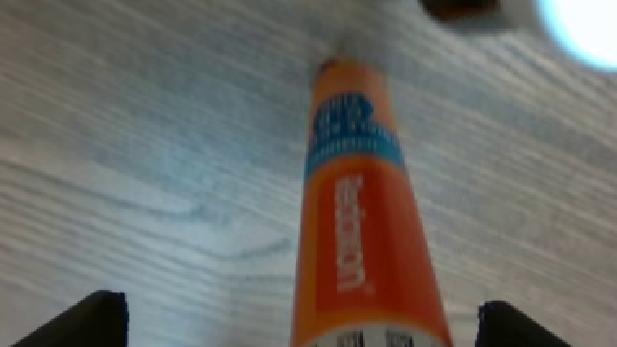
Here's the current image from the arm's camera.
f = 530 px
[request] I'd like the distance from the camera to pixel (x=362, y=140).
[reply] about 12.7 cm
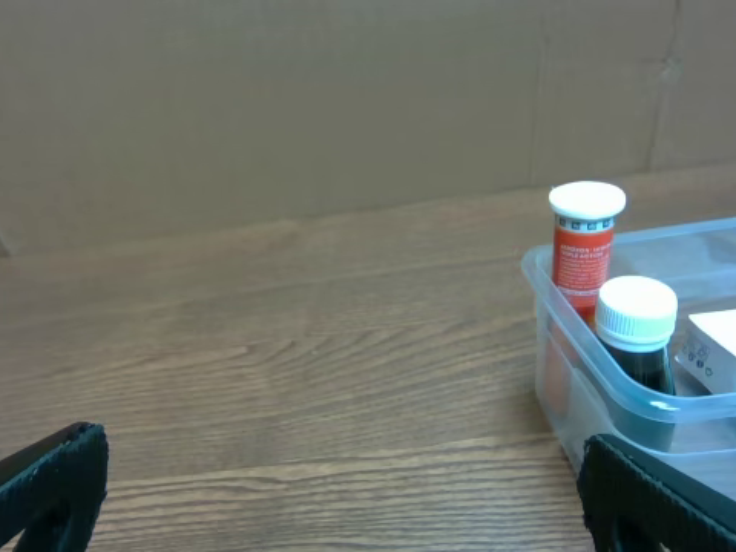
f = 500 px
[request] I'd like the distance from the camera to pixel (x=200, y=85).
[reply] about 52.9 cm
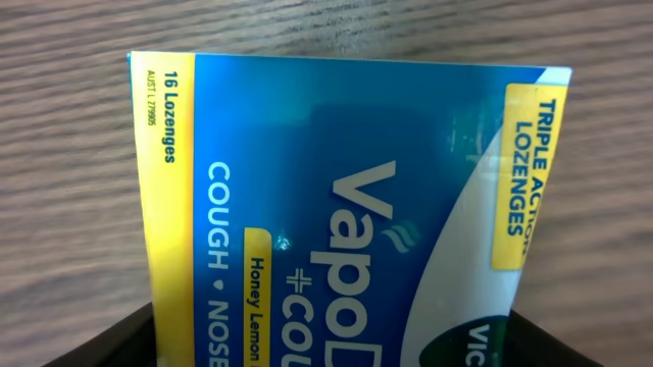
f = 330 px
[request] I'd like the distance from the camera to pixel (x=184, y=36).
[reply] about 9.3 cm
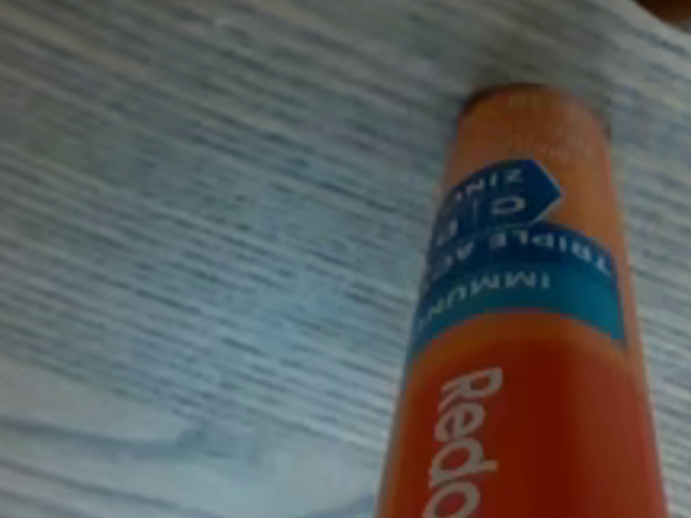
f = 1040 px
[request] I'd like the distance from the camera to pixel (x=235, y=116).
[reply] about 17.4 cm
